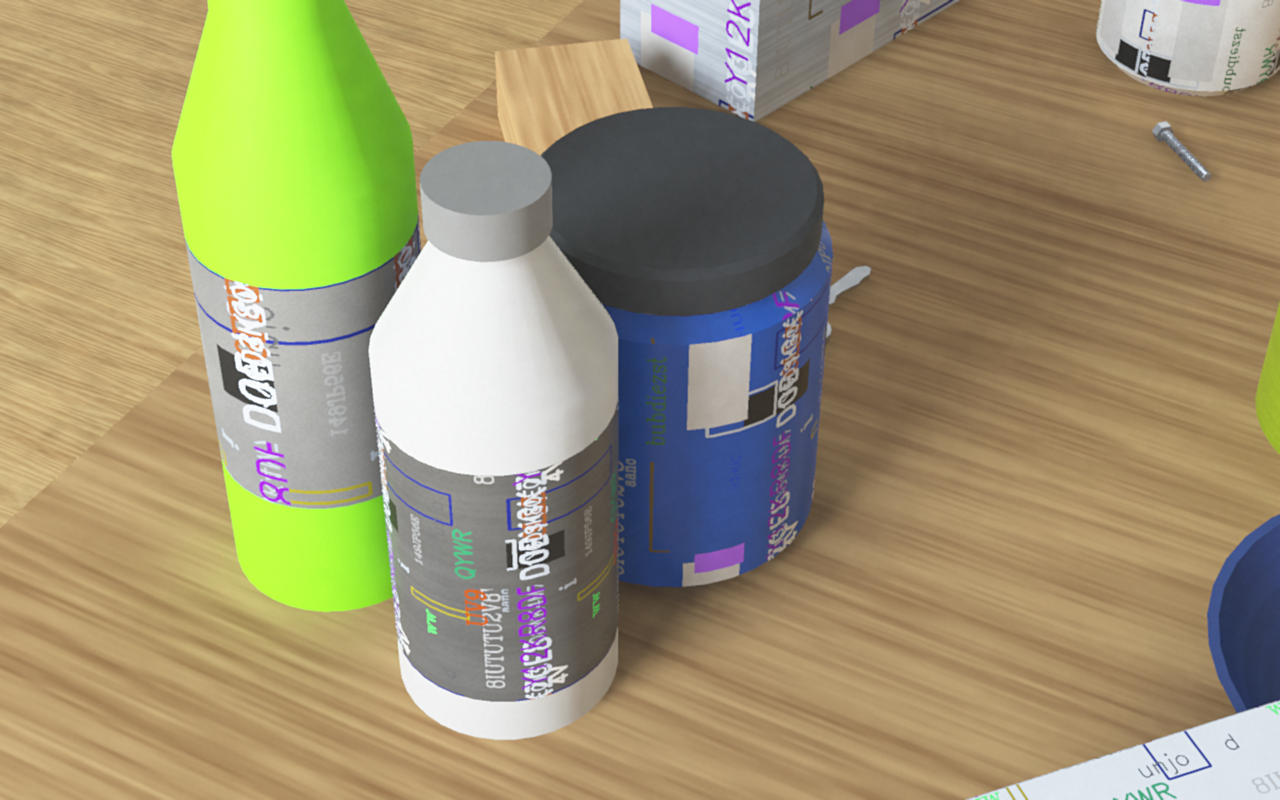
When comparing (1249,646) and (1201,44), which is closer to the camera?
(1249,646)

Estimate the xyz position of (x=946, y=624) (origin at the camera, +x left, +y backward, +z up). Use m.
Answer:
(-0.087, -0.593, -0.063)

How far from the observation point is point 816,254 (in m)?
0.56

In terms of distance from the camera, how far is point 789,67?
2.586ft

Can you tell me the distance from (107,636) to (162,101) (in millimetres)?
1617

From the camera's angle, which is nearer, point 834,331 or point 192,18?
point 834,331

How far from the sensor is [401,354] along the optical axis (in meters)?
0.49

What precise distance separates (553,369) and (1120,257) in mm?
304

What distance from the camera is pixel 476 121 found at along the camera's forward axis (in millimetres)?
789

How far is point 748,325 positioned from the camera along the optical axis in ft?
1.78

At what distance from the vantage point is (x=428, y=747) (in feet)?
1.83

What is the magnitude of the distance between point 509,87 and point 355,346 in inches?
9.46

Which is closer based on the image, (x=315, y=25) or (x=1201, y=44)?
(x=315, y=25)

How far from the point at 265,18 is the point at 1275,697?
316 mm

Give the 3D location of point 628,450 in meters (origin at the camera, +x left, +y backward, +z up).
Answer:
(0.003, -0.564, -0.014)

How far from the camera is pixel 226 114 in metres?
0.50

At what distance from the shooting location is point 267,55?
0.49 metres
